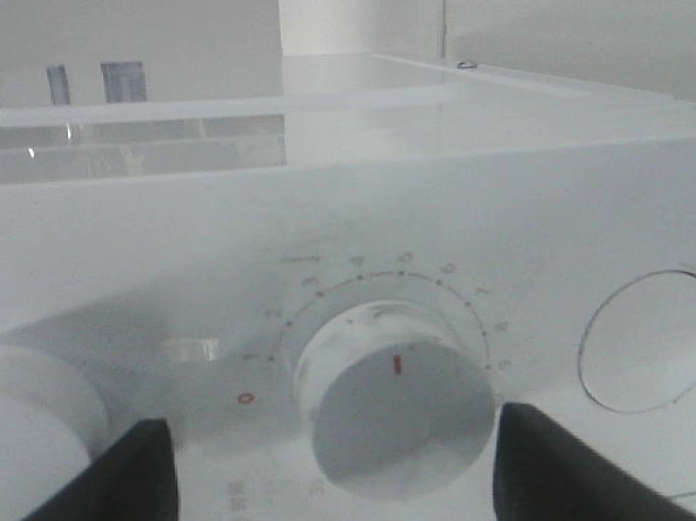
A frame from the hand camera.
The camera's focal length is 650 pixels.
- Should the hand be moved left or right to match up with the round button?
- Right.
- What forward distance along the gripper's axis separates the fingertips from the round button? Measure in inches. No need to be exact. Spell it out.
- One inch.
